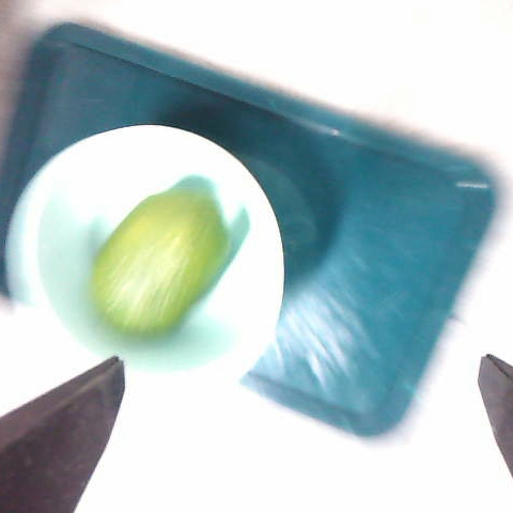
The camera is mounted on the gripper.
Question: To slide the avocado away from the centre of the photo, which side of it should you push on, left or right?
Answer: right

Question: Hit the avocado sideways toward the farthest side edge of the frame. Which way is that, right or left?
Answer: right

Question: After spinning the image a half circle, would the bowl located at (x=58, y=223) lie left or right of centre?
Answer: right

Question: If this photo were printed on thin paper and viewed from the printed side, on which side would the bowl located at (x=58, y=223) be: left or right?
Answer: left

